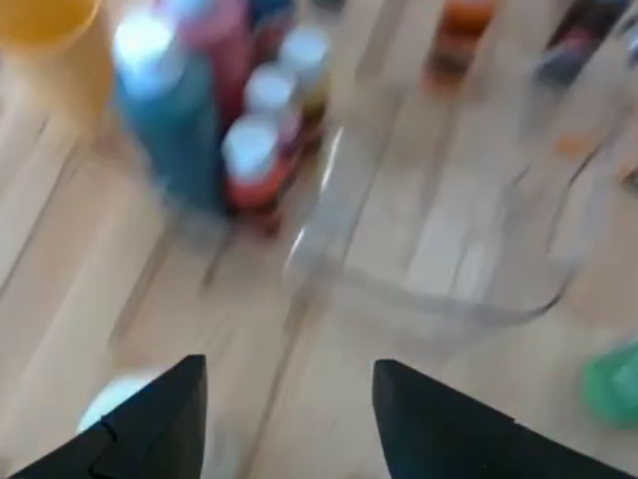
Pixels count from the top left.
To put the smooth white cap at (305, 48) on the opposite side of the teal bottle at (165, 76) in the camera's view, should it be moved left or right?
left
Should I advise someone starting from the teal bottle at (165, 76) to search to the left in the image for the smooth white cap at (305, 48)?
no
